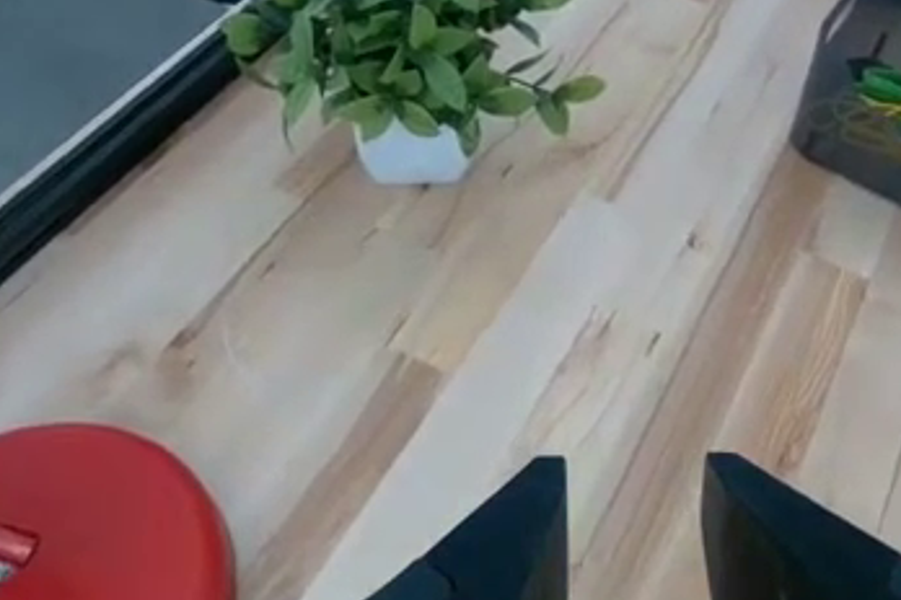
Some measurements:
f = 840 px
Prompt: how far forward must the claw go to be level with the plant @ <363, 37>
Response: 31.4 cm

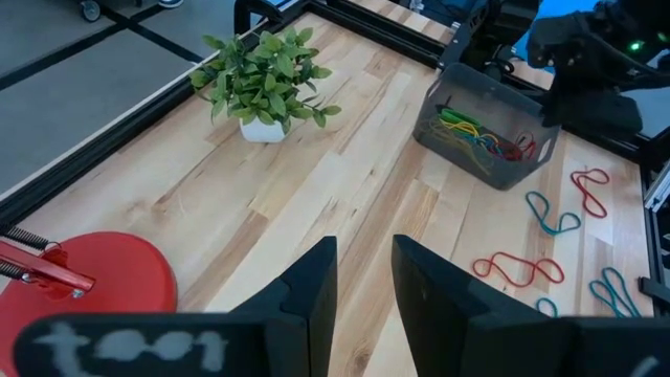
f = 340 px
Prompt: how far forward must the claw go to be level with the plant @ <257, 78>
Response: 30.6 cm

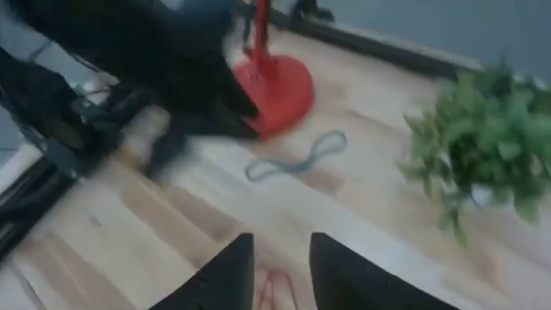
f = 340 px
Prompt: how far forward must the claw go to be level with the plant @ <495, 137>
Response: 15.1 cm

